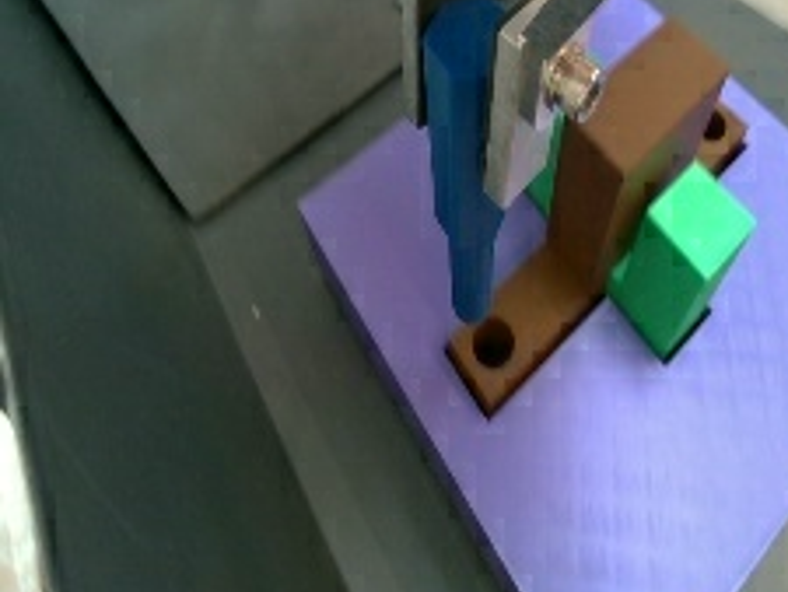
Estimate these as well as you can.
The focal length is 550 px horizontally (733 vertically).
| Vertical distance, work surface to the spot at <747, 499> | 5.4cm |
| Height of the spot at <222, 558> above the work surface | 7.8cm |
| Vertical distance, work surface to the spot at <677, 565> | 5.4cm |
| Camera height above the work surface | 29.0cm |
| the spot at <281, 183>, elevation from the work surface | 0.0cm |
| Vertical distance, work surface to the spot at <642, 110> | 13.2cm |
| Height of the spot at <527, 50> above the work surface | 21.3cm |
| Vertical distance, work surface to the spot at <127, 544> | 11.8cm |
